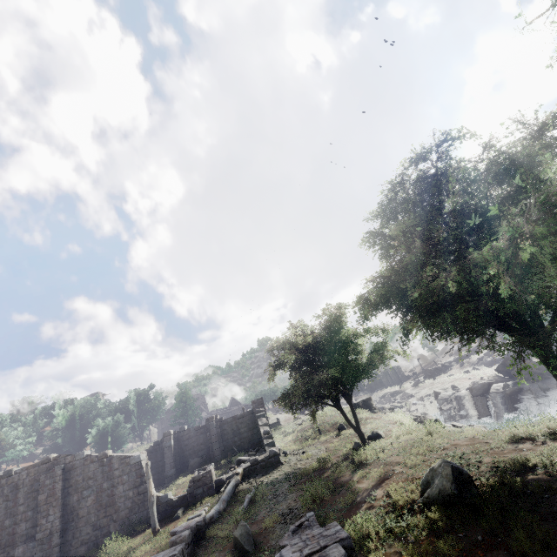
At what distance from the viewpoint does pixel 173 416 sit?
4272 centimetres

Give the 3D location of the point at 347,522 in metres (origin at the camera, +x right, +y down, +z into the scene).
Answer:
(2.38, 8.40, 9.59)

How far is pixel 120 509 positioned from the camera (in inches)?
708

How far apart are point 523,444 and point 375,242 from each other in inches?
420

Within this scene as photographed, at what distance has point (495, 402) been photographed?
1474 inches

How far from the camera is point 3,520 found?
17.4m

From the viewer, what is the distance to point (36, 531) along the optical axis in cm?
1697

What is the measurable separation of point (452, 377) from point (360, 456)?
5933cm

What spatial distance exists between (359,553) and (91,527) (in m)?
18.3

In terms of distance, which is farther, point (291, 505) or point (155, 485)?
point (155, 485)

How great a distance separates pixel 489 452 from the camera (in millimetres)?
11930

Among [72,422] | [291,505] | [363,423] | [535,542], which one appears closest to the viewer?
[535,542]

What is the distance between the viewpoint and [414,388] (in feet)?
223

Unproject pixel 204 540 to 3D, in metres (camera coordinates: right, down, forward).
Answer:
(-3.49, 12.27, 13.07)

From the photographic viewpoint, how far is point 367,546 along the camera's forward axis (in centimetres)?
839

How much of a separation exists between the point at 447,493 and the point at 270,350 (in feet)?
41.8

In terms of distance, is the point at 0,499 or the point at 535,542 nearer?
the point at 535,542

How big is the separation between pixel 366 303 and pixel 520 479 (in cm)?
765

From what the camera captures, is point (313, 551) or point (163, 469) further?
point (163, 469)

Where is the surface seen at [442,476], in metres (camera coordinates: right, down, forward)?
(5.35, 6.45, 9.08)

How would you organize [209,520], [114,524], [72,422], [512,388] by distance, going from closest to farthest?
[209,520] → [114,524] → [512,388] → [72,422]

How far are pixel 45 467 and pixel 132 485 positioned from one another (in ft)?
20.0

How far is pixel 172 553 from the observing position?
9805 millimetres
